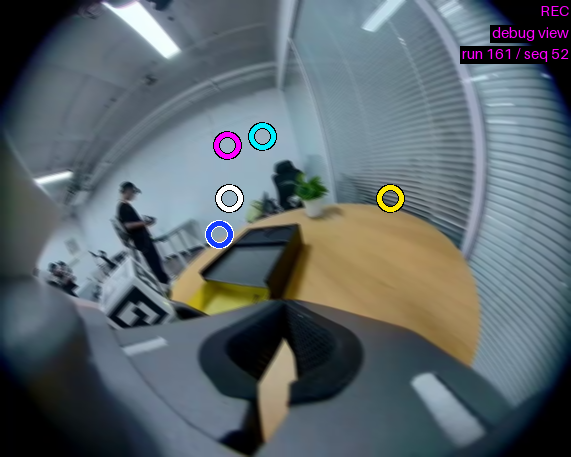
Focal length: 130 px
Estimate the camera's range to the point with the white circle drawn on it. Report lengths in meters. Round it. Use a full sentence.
The distance from the camera to the point with the white circle drawn on it is 2.4 m.

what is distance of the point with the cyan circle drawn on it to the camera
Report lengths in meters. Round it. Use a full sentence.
The point with the cyan circle drawn on it lies at roughly 2.1 m from the camera.

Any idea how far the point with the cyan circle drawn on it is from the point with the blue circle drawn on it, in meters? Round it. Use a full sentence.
Measured in 3D, the distance from the point with the cyan circle drawn on it to the point with the blue circle drawn on it is 2.1 m.

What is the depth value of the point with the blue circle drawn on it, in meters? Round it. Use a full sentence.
The camera depth at the point with the blue circle drawn on it is 2.7 m.

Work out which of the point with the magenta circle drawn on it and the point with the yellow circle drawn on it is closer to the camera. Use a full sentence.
Of the point with the magenta circle drawn on it and the point with the yellow circle drawn on it, the shallower in depth is the point with the yellow circle drawn on it.

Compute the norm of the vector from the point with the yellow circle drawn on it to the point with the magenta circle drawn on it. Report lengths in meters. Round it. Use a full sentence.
Measured in 3D, the distance from the point with the yellow circle drawn on it to the point with the magenta circle drawn on it is 2.6 m.

